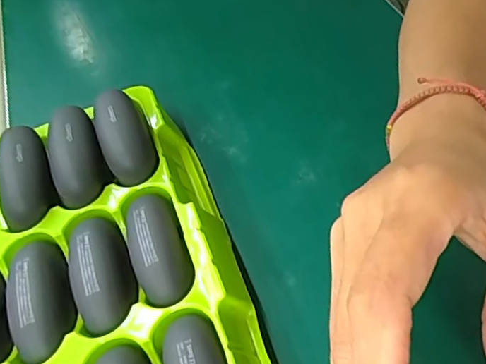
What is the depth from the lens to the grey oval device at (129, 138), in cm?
28.0
